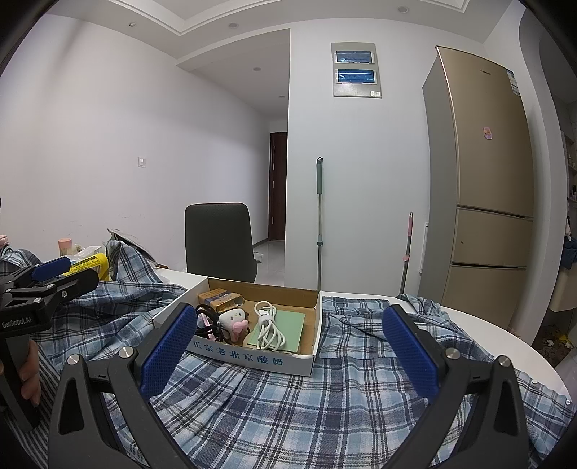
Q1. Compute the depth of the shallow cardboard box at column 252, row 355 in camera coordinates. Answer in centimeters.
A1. about 24.6 cm

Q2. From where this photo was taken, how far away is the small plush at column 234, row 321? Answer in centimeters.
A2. about 29.9 cm

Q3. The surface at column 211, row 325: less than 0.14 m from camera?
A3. no

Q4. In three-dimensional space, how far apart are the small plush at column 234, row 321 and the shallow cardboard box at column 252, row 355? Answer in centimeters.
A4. about 6.8 cm

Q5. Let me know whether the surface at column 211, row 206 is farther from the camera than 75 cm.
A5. yes

